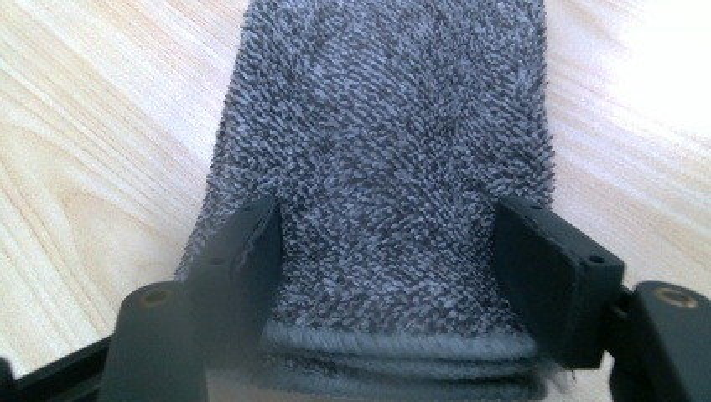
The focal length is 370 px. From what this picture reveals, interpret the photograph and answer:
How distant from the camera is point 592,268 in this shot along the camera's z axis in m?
0.063

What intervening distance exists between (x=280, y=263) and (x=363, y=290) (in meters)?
0.022

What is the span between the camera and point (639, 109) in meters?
0.133

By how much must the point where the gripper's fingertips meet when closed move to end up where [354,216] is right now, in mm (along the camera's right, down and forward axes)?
(-9, -4, -17)

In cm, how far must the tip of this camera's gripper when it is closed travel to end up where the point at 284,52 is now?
6.4

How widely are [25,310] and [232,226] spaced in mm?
82

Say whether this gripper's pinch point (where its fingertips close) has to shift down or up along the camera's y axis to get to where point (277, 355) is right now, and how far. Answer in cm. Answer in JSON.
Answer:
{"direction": "down", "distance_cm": 2.8}

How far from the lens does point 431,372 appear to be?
0.082 metres

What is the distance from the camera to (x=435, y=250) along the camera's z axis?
0.092 meters

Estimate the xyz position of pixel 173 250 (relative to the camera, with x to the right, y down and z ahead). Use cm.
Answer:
(-5.7, 1.5, 11.4)

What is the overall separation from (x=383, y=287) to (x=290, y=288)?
2.2cm

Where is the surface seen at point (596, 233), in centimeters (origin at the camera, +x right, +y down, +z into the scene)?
(7.8, 1.0, 11.6)

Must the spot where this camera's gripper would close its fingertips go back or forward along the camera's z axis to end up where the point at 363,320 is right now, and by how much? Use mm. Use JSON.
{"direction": "back", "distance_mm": 29}

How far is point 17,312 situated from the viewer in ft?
0.352

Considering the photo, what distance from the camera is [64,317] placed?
10.7 centimetres

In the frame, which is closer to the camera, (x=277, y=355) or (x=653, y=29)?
(x=277, y=355)

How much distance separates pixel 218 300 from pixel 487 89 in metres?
0.093

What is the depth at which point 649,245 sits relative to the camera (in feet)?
0.376

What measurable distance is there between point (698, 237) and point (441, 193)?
0.090 metres

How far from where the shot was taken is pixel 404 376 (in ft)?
0.274

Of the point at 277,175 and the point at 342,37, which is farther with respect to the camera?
the point at 342,37

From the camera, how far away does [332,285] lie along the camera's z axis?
88 millimetres

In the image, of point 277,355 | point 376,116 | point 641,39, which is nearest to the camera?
point 277,355

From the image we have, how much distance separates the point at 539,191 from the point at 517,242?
2.2 centimetres

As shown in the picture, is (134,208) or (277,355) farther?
(134,208)

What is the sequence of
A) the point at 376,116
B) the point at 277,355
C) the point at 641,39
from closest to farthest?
the point at 277,355 → the point at 376,116 → the point at 641,39

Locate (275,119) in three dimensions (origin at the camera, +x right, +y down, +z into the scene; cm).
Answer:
(-2.2, -2.4, 10.4)
